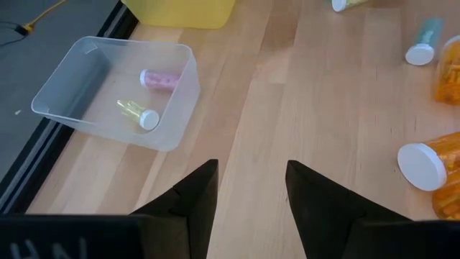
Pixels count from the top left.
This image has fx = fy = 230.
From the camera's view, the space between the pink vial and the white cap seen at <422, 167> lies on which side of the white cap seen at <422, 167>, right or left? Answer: left
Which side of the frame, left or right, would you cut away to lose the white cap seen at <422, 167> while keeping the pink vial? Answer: right
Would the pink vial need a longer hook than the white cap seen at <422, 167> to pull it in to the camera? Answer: yes
